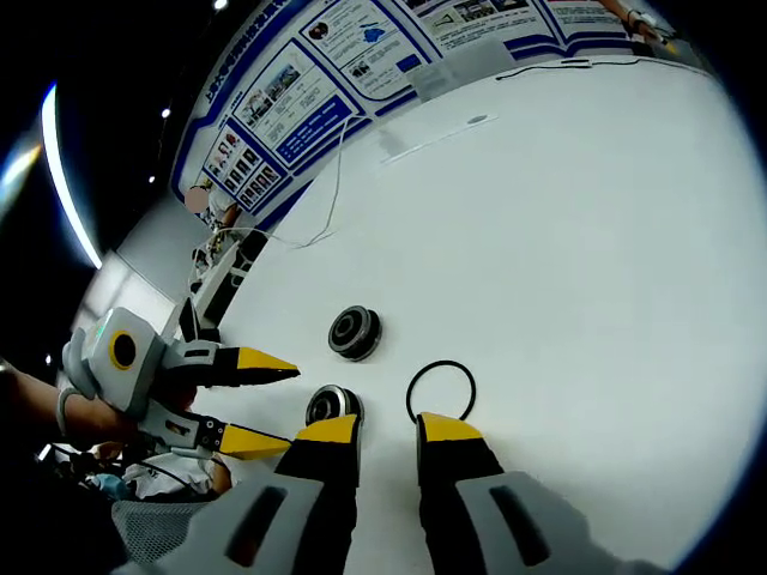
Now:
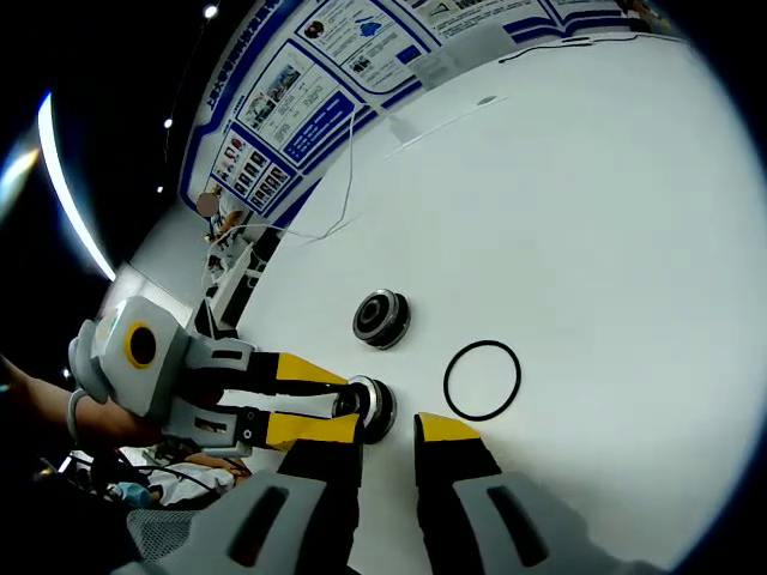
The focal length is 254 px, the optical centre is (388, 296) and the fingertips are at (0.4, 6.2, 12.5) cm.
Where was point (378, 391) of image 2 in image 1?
[347, 399]
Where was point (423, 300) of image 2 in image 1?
[394, 317]
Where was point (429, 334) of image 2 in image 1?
[397, 350]
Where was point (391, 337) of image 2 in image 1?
[362, 350]
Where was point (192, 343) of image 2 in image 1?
[166, 349]
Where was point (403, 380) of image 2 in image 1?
[371, 390]
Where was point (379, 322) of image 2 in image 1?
[352, 336]
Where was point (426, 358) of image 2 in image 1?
[393, 371]
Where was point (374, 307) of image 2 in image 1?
[348, 322]
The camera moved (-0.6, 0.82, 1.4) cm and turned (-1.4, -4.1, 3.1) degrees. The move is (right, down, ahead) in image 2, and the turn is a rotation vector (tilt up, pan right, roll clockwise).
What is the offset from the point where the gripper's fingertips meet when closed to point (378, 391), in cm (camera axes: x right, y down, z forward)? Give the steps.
In image 1: (347, 399)
Lens distortion: small
With the camera's turn undone = (347, 399) rotated by (1.4, 4.1, -3.1) degrees = (371, 393)
Shift in x = 371 − 378 = -7 px, too small to triangulate
Depth ≈ 14.5 cm
Right of the camera ≈ -0.6 cm
Down from the camera ≈ 5.7 cm
From the fingertips = (right, down, depth) − fingertips = (-0.6, 5.7, 14.5) − (0.4, 6.2, 12.5) = (-1.0, -0.5, 2.0) cm
Is that point where the fingertips would close? no
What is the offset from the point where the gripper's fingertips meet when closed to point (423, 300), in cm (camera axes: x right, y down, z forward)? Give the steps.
In image 1: (394, 317)
Lens distortion: small
With the camera's turn undone = (394, 317) rotated by (1.4, 4.1, -3.1) degrees = (413, 310)
Shift in x = 413 − 423 = -10 px
Pixels from centre = 413 − 388 = 25 px
Depth = (focal length × move right − pixels from centre × move ahead) / shift = (254 × (-0.6) − 25 × 1.4) / (-10) = (-152.4 − 35) / (-10) = -187.4 / (-10) = 18.7 cm
Right of the camera = (x − centre x) × depth / focal length = (423 − 388) × 18.7 / 254 = 2.6 cm
Down from the camera = (y − centre y) × depth / focal length = (300 − 296) × 18.7 / 254 = 0.3 cm
From the fingertips = (right, down, depth) − fingertips = (2.6, 0.3, 18.7) − (0.4, 6.2, 12.5) = (2.2, -5.9, 6.2) cm
Is that point where the fingertips would close? no
